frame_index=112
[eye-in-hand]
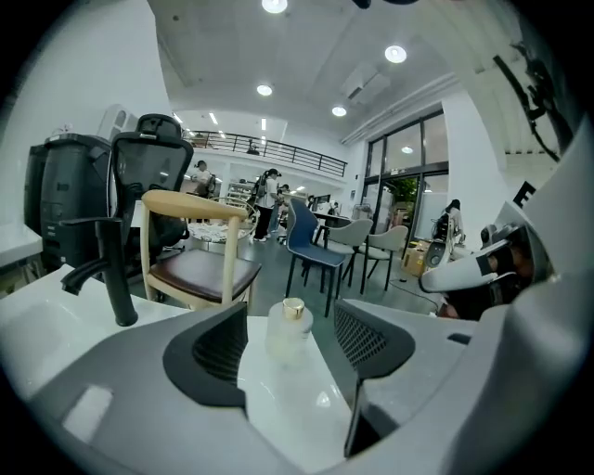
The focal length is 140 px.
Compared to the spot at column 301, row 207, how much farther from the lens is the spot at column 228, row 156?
about 336 centimetres
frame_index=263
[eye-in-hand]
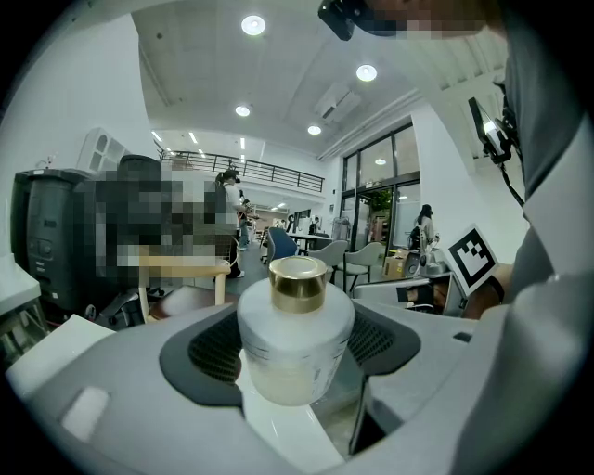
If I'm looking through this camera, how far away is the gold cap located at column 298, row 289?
about 6 centimetres
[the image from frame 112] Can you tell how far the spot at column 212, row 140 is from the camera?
about 437 centimetres
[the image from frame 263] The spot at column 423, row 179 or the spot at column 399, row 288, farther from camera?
the spot at column 423, row 179
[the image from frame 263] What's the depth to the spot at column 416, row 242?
about 180 centimetres
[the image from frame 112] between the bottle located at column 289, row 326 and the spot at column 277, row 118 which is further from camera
the spot at column 277, row 118
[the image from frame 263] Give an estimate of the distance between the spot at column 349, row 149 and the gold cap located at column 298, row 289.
about 643 centimetres
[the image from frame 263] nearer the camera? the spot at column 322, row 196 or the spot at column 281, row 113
the spot at column 281, row 113
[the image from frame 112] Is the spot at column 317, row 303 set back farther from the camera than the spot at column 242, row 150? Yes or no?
no
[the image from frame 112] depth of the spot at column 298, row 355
about 18 centimetres
